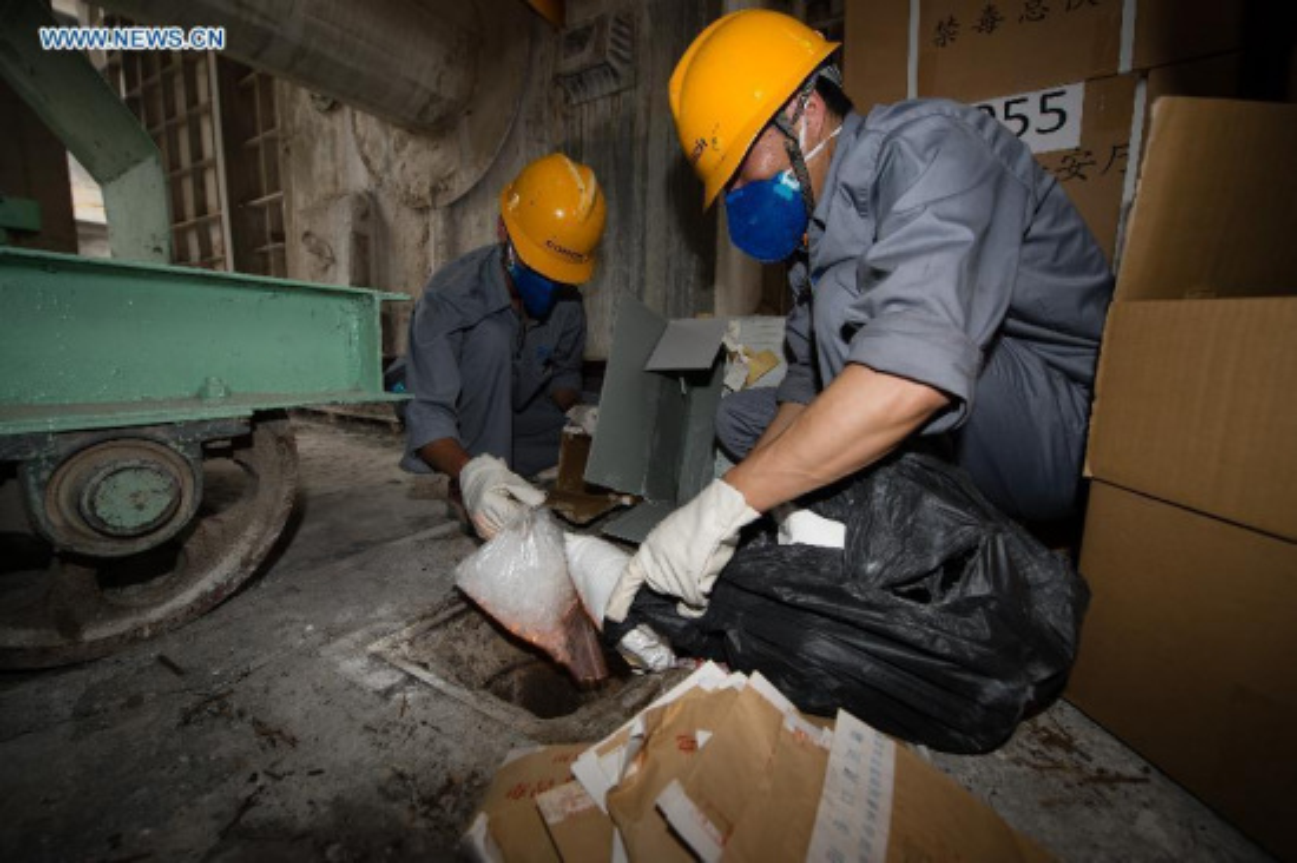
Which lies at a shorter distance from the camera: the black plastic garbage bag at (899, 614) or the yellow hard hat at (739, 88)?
the black plastic garbage bag
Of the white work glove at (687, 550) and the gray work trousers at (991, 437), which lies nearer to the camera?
the white work glove
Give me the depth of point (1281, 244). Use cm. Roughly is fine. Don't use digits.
eighty-seven centimetres
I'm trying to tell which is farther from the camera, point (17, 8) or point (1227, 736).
point (17, 8)
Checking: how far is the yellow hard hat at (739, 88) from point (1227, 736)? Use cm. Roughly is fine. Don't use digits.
ninety-five centimetres
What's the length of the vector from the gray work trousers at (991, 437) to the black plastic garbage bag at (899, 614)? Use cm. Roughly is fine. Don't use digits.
thirty-six centimetres
